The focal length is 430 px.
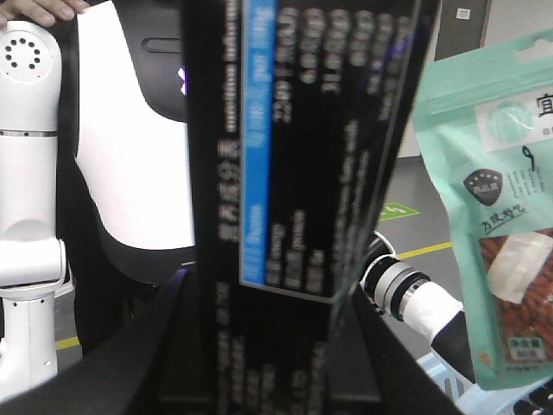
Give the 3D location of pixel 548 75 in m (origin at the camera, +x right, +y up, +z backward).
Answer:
(0.143, 0.059, -0.217)

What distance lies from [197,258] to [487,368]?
243mm

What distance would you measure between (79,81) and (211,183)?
1.910 feet

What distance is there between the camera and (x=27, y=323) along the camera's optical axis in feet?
2.041

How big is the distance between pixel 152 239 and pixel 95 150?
5.78 inches

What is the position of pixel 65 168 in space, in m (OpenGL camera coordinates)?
(-0.301, 0.035, -0.643)

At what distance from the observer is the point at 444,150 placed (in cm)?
23.4

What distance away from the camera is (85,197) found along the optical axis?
66.8 cm

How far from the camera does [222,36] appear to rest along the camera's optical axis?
0.053 metres

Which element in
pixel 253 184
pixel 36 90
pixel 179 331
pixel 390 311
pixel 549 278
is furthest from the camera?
pixel 36 90

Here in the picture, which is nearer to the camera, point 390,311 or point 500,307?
point 500,307

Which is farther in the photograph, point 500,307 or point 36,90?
point 36,90

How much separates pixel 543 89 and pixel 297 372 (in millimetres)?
217

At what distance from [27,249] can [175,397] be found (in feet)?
2.041

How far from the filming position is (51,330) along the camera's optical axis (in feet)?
2.134

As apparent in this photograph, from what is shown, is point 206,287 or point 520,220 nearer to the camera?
point 206,287

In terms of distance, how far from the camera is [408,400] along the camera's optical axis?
0.224 feet

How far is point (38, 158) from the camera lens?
0.597m

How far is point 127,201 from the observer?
603mm

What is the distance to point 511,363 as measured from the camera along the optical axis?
23.6 cm

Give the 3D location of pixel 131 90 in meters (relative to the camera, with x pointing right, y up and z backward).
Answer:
(-0.176, 0.132, -0.561)

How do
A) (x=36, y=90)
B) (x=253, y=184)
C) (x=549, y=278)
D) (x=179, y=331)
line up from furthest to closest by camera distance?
(x=36, y=90)
(x=549, y=278)
(x=179, y=331)
(x=253, y=184)

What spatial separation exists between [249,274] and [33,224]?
63.4 centimetres
